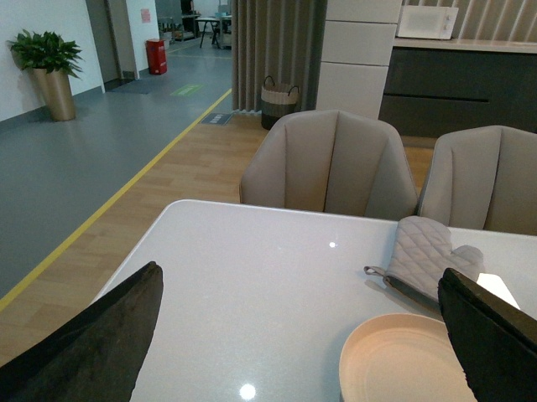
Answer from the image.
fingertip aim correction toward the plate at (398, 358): 168 mm right, 337 mm down
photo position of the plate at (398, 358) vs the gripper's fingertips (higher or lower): lower
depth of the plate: 452 mm
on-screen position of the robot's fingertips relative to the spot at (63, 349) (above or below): above
